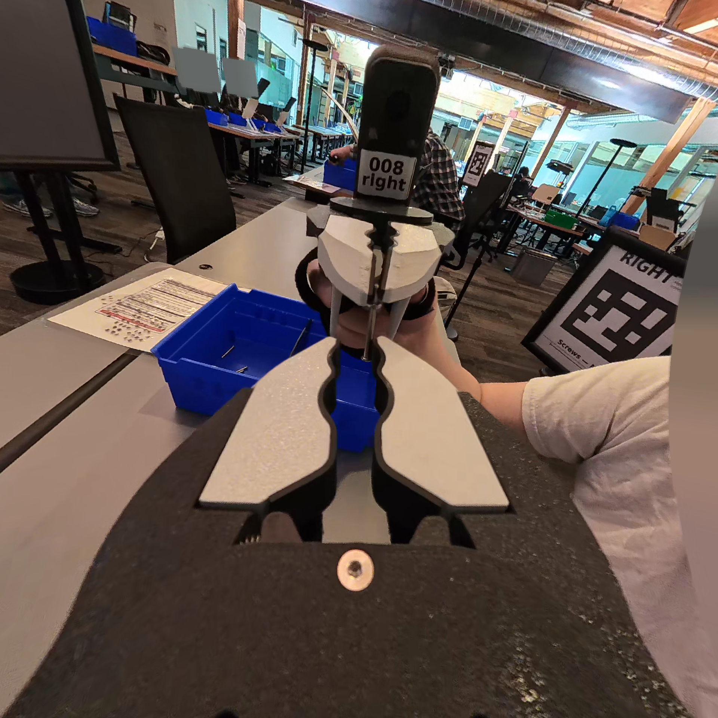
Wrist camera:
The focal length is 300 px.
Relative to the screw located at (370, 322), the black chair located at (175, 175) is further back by 86.8 cm.
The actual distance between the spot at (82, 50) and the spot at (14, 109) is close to 18.5 cm.
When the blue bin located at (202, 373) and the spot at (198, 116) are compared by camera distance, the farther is the spot at (198, 116).
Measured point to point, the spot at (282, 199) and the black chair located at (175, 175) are 363.8 cm apart.
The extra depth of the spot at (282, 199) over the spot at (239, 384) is 386.6 cm.
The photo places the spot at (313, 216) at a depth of 17.2 cm.
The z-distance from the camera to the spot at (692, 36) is 373.8 cm.
